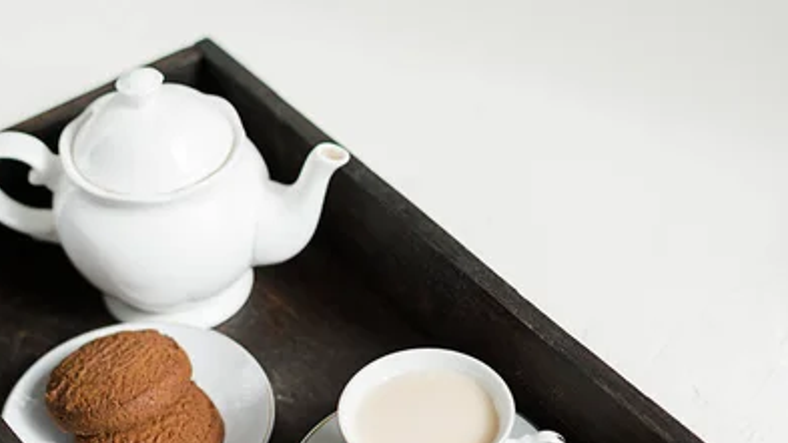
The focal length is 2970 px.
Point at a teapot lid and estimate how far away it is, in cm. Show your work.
Location: (151, 137)
Edges: (71, 149), (233, 127)
Apparent size = √((233 - 71)² + (149 - 127)²) = 163 px
Real size ≈ 8.6 cm
Distance = focal length · real size / apparent size = 2970 · 8.6 / 163 = 156.7 cm
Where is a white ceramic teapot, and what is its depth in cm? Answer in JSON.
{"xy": [161, 199], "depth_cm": 156.5}
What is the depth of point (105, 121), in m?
1.57
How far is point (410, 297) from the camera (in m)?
1.62
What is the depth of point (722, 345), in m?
1.66
